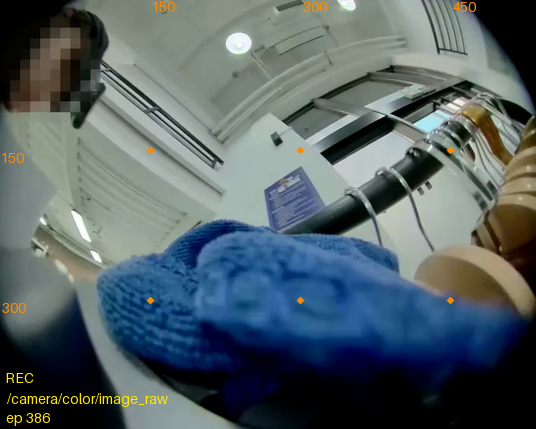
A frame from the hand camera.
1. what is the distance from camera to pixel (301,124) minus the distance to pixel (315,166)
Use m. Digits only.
1.39
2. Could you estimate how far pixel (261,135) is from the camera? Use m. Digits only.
1.60
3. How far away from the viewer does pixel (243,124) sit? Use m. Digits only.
2.46
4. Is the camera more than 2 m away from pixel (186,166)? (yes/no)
no
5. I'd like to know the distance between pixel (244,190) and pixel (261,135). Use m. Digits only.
1.04
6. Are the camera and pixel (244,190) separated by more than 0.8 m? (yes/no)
yes
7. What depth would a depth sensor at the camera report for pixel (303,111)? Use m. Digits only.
2.21
